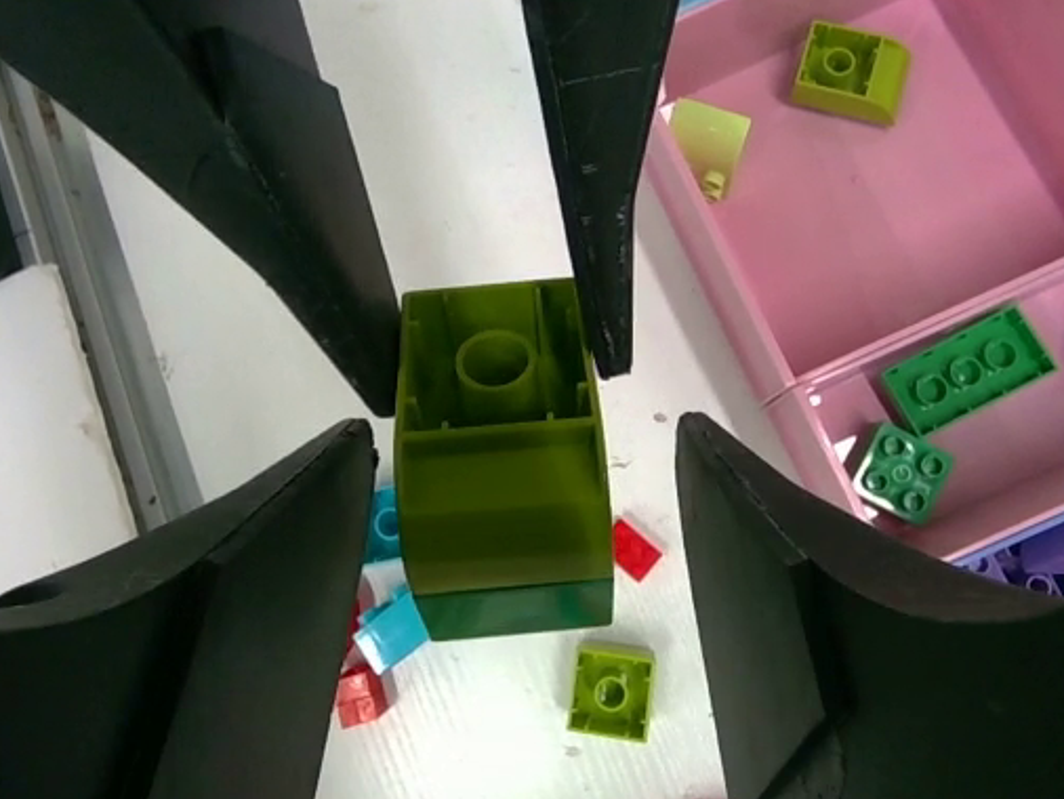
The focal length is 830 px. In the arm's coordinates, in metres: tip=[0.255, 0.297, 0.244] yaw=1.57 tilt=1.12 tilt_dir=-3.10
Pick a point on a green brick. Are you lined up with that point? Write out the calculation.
Green brick: pixel (991, 358)
Where the gripper would land if lowered straight down: (523, 435)
Gap right in the picture ≈ 0.171 m
Gap up in the picture ≈ 0.051 m
Picture right, in the arm's axes = (cos(yaw), sin(yaw)) = (cos(1.57), sin(1.57)) = (0.001, 1.000)
Picture up, in the arm's axes = (-sin(yaw), cos(yaw)) = (-1.000, 0.001)
Move = gap right · picture right + gap up · picture up = 0.171 · (0.001, 1.000) + 0.051 · (-1.000, 0.001) = (-0.051, 0.171) m
Target = tip + move = (0.255, 0.297) + (-0.051, 0.171) = (0.204, 0.468) m
Distance to move = √((-0.051)² + 0.171²) = 0.178 m
Lined up (within 0.02 m)? 0.178 ≥ 0.02, so no
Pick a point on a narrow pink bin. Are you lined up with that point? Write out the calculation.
Narrow pink bin: pixel (854, 236)
Where the gripper would land if lowered straight down: (523, 435)
Gap right in the picture ≈ 0.122 m
Gap up in the picture ≈ 0.109 m
Picture right, in the arm's axes = (cos(yaw), sin(yaw)) = (cos(1.57), sin(1.57)) = (0.001, 1.000)
Picture up, in the arm's axes = (-sin(yaw), cos(yaw)) = (-1.000, 0.001)
Move = gap right · picture right + gap up · picture up = 0.122 · (0.001, 1.000) + 0.109 · (-1.000, 0.001) = (-0.109, 0.122) m
Target = tip + move = (0.255, 0.297) + (-0.109, 0.122) = (0.146, 0.419) m
Distance to move = √((-0.109)² + 0.122²) = 0.164 m
Lined up (within 0.02 m)? 0.164 ≥ 0.02, so no
